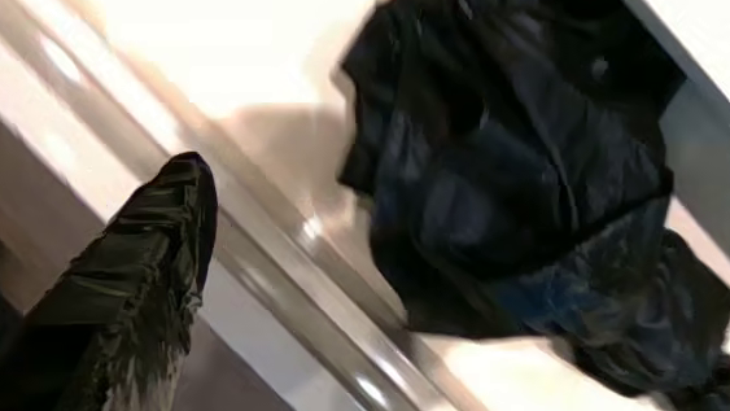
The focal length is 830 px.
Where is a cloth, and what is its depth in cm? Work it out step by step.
Location: (516, 79)
Opposite edges: (371, 213), (662, 142)
Size in pixels = sqrt((662 - 371)^2 + (213 - 142)^2) = 300 px
True size: about 11.3 cm
Distance = focal length * true size / size in pixels = 830 * 11.3 / 300 = 31.3 cm
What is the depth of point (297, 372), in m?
0.281
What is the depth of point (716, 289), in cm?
37.8
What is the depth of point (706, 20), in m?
0.262
